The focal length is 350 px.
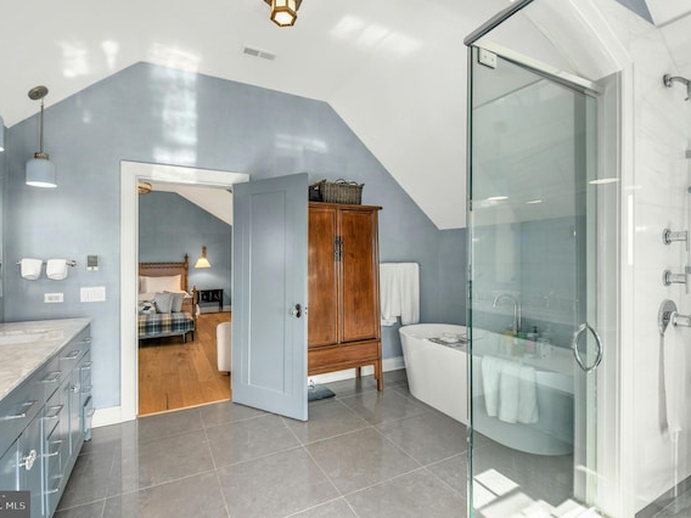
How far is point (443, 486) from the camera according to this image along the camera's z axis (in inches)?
84.4

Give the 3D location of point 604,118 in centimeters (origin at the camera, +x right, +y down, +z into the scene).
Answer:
(124, -68, 174)

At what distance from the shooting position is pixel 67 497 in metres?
1.97

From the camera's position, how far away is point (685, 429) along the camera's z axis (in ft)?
6.80

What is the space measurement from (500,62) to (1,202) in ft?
11.1

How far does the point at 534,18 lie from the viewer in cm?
169

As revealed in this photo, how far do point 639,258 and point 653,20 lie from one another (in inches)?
50.6

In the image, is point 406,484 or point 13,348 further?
point 406,484

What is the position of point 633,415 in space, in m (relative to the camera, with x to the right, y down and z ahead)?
(1.39, 0.76, 1.76)

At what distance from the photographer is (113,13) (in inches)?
92.7

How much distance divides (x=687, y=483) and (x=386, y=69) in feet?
11.9

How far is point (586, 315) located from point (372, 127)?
9.66 ft

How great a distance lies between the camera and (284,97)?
3720 millimetres

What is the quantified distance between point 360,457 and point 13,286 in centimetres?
291

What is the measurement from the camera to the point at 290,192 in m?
3.07

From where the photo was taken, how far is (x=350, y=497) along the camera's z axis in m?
2.04

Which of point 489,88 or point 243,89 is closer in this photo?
point 489,88

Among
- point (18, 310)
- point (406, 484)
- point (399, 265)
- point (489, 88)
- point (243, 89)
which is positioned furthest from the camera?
point (399, 265)

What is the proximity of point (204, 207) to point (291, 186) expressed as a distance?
6183 millimetres

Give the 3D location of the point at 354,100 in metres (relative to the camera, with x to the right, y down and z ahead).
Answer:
(0.09, -1.69, 3.76)

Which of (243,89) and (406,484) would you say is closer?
(406,484)

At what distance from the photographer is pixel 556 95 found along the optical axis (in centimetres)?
177

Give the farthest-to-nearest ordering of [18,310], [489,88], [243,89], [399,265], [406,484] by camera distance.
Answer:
[399,265], [243,89], [18,310], [406,484], [489,88]
